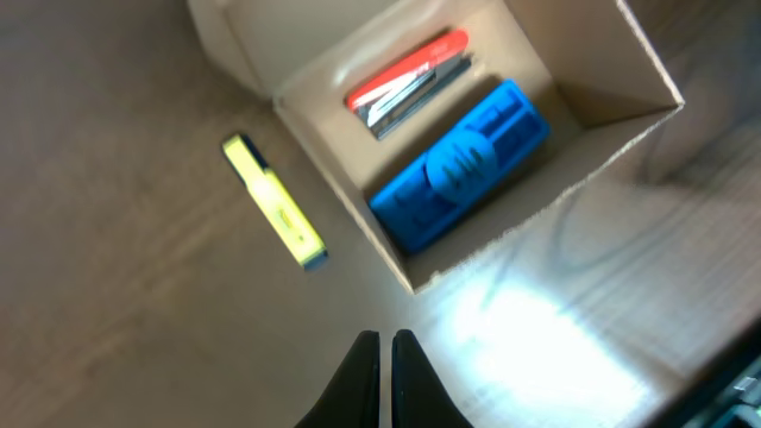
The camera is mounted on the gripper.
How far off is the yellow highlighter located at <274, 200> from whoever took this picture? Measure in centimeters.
approximately 30.9 cm

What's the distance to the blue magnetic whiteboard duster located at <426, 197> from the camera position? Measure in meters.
approximately 0.294 m

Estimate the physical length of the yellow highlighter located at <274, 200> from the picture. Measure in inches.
approximately 4.9 in

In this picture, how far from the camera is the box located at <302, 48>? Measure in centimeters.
approximately 30.5 cm

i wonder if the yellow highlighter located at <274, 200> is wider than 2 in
no

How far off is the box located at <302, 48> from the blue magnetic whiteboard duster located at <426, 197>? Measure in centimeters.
approximately 15.4 cm

